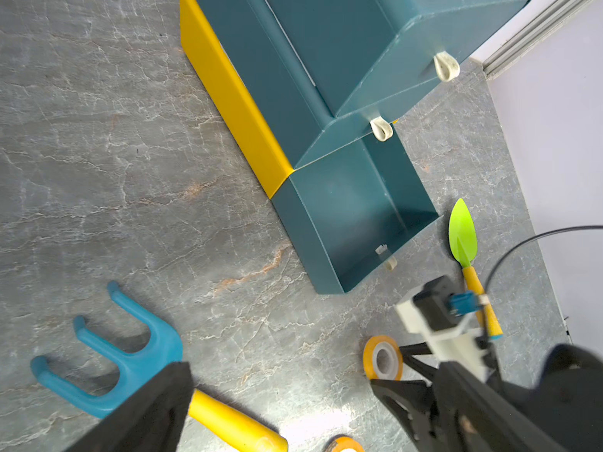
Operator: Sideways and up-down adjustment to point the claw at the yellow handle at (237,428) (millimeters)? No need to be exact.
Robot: Needs 62 mm to the left and 159 mm down to point at the yellow handle at (237,428).
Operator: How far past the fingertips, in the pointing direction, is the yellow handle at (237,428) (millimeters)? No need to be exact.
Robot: The yellow handle at (237,428): 65 mm.
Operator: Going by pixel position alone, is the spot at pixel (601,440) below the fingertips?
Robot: Yes.
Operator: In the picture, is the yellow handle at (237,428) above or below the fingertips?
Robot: The yellow handle at (237,428) appears below the fingertips in the picture.
